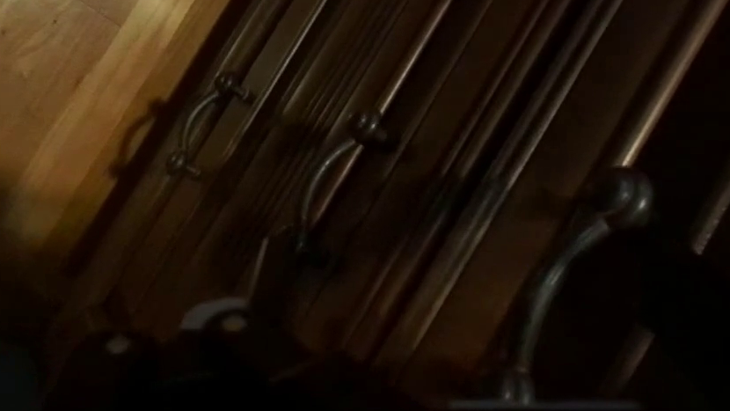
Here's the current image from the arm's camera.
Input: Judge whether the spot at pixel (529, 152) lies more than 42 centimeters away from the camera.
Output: no
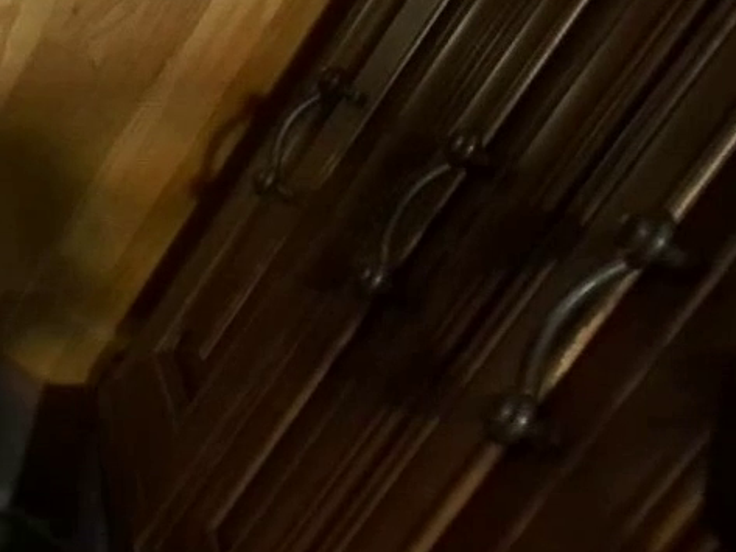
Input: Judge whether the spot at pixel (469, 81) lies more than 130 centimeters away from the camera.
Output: no
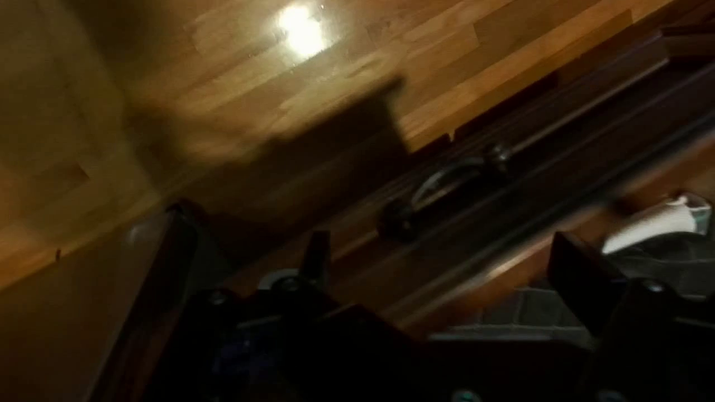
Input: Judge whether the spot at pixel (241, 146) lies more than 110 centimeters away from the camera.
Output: no
